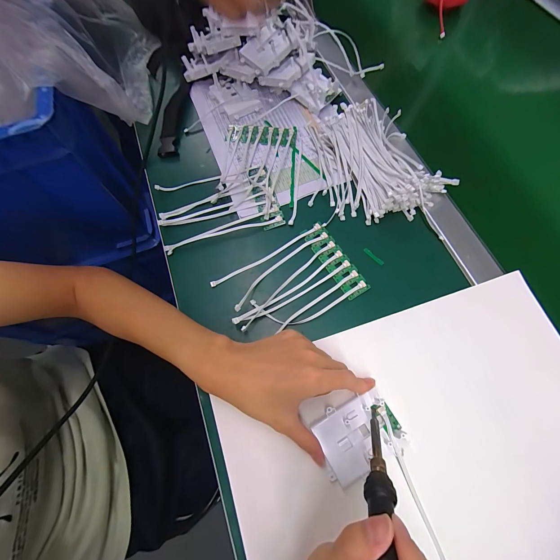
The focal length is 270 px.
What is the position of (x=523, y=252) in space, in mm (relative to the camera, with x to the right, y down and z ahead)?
(1032, -115, 1144)

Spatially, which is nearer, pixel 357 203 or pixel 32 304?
pixel 32 304

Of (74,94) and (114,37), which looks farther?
(114,37)

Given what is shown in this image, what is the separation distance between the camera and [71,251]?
1.585ft

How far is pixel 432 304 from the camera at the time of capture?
32.4cm

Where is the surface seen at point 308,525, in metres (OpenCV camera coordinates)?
(0.027, 0.233, 0.256)

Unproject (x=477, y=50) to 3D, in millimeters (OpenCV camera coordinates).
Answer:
(500, -582, 684)

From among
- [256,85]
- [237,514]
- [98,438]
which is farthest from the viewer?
[256,85]

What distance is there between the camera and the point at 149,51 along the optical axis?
47.5 centimetres

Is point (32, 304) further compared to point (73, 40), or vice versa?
point (73, 40)

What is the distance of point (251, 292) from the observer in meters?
0.336

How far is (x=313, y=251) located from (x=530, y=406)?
0.313 metres

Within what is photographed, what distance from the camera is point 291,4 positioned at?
0.445 m

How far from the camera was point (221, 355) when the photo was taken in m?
0.265

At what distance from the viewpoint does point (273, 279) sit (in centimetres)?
34.4

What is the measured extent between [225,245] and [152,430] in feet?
1.024

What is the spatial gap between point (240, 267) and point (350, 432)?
0.224 metres

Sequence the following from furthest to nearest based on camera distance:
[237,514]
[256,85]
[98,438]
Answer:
[256,85] > [98,438] > [237,514]

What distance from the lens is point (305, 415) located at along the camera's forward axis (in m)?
0.289

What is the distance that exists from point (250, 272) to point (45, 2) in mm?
452

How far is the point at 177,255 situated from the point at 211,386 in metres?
0.185

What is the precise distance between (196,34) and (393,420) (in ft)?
2.029

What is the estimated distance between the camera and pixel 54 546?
32.4 centimetres
